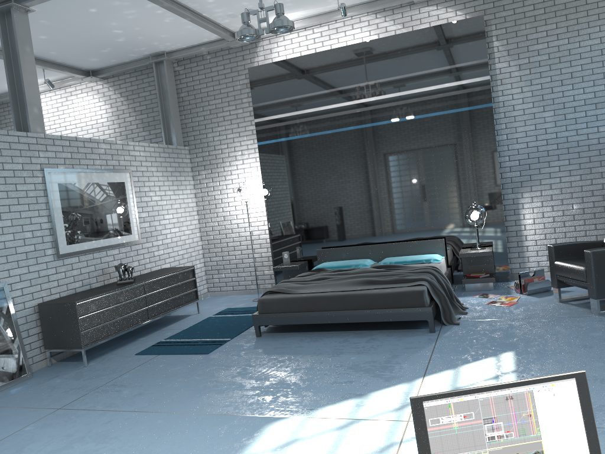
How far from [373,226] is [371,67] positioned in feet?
7.31

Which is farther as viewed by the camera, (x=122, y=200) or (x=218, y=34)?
(x=218, y=34)

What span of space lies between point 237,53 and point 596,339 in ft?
20.7

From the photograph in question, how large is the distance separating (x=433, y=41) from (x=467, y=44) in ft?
1.43

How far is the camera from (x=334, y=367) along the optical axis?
4.38 metres

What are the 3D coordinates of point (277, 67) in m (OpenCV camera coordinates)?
(-0.36, -2.37, 7.79)

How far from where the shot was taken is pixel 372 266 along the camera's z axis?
6.37 meters

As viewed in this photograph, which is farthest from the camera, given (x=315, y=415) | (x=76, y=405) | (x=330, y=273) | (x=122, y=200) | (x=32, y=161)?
(x=122, y=200)

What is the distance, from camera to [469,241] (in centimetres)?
708

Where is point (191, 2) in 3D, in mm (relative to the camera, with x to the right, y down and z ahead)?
(-1370, -2773, 6480)

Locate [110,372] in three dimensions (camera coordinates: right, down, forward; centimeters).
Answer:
(-185, 140, 505)

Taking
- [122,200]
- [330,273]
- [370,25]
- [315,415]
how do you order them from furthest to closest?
[370,25]
[122,200]
[330,273]
[315,415]

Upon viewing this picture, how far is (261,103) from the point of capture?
26.0 feet

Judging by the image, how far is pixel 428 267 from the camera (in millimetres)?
5944

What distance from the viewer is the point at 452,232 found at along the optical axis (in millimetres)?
7145

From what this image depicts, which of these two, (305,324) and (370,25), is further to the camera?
(370,25)

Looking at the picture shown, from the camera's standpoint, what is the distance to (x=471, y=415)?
1.08 meters

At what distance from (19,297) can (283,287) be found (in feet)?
8.98

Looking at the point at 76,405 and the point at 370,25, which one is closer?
the point at 76,405

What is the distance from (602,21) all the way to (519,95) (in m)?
1.24

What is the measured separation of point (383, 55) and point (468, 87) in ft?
4.07

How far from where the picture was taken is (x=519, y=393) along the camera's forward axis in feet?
3.58

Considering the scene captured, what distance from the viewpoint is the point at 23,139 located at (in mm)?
5583
